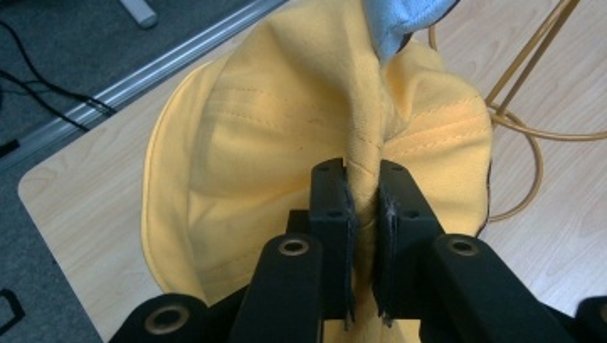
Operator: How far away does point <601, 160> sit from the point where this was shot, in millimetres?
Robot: Approx. 395 mm.
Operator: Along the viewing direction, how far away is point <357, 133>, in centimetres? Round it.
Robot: Approx. 10 cm.
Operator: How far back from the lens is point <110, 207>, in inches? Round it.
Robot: Approx. 16 in.
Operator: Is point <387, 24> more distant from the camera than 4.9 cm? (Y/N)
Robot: Y.
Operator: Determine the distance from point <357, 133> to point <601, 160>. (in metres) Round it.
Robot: Approx. 0.44 m.
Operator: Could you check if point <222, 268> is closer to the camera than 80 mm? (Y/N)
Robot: N.
